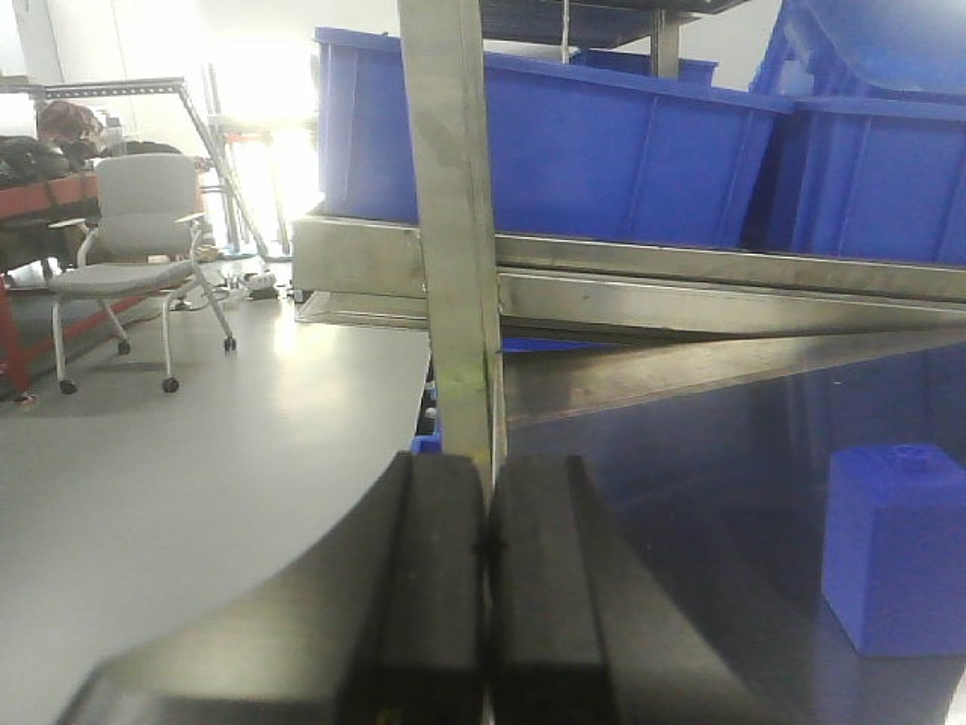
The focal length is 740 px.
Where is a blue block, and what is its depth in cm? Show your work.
Position in the image: (901, 552)
Edge pixels: (893, 446), (893, 656)
Span in the image = 656 - 446 = 210 px
Actual span ≈ 8.1 cm
Distance = focal length * actual span / span in the image = 740 * 8.1 / 210 = 28.5 cm
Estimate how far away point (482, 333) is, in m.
0.66
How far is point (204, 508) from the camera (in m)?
1.83
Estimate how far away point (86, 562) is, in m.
1.65
